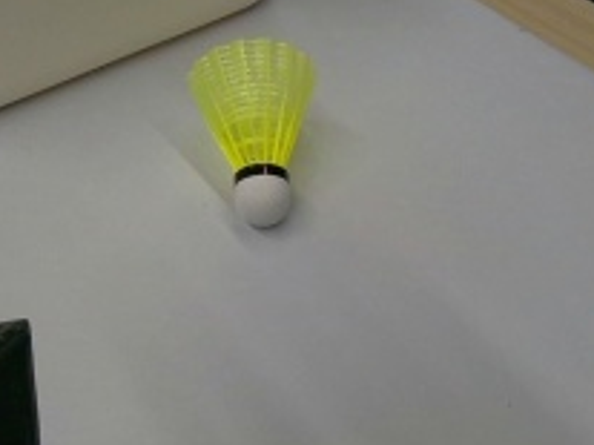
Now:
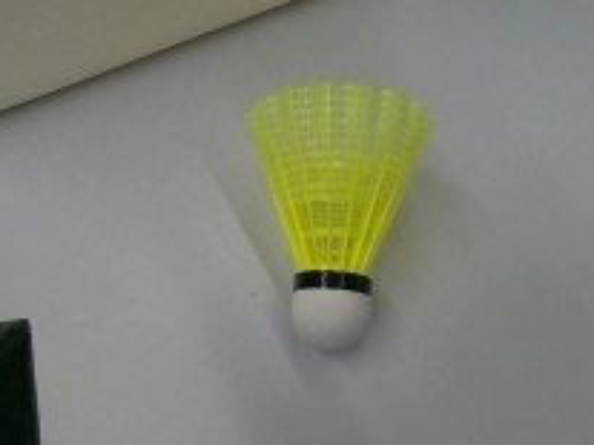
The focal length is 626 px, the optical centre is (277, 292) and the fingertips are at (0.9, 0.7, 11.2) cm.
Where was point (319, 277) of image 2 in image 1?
[249, 170]
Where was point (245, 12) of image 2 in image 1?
[175, 31]
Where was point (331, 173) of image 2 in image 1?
[251, 99]
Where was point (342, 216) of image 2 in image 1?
[262, 128]
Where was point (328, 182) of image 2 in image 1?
[249, 105]
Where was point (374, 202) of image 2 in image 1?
[282, 116]
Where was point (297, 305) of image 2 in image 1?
[237, 195]
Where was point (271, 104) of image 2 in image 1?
[204, 62]
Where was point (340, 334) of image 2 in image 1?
[270, 204]
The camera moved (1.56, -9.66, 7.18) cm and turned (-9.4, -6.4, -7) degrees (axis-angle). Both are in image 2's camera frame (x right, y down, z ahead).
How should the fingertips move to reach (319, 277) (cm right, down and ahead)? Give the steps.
Same point in image 1: (249, 170)
Lens distortion: small
Without the rotation = (249, 170) rotated by (9.4, 6.4, 7) degrees = (342, 60)
Parallax in y = 60 - 277 = -217 px
Pixels from centre = 60 - 292 = -232 px
Depth = (focal length · move down - pixels from centre · move ahead) / parallax = (626 · (-9.66) - (-232) · 7.18) / (-217) = (-6047.16 - (-1665.76)) / (-217) = -4381.4 / (-217) = 20.2 cm
Right of the camera = (x - centre x) · depth / focal length = (319 - 277) · 20.2 / 626 = 1.4 cm
Down from the camera = (y - centre y) · depth / focal length = (277 - 292) · 20.2 / 626 = -0.5 cm
Offset = (right, down, depth) - fingertips = (1.4, -0.5, 20.2) - (0.9, 0.7, 11.2) = (0.5, -1.2, 9.0) cm
Would the fingertips close on that exact spot? no
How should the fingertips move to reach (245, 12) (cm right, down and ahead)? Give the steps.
Same point in image 1: (175, 31)
Lens distortion: small
Without the rotation = (175, 31) rotated by (9.4, 6.4, 7) degrees = (281, -104)
Parallax in y = -104 - 12 = -116 px
Pixels from centre = -104 - 292 = -396 px
Depth = (focal length · move down - pixels from centre · move ahead) / parallax = (626 · (-9.66) - (-396) · 7.18) / (-116) = (-6047.16 - (-2843.28)) / (-116) = -3203.88 / (-116) = 27.6 cm
Right of the camera = (x - centre x) · depth / focal length = (245 - 277) · 27.6 / 626 = -1.4 cm
Down from the camera = (y - centre y) · depth / focal length = (12 - 292) · 27.6 / 626 = -12.3 cm
Offset = (right, down, depth) - fingertips = (-1.4, -12.3, 27.6) - (0.9, 0.7, 11.2) = (-2.3, -13.0, 16.4) cm
Would the fingertips close on that exact spot? no
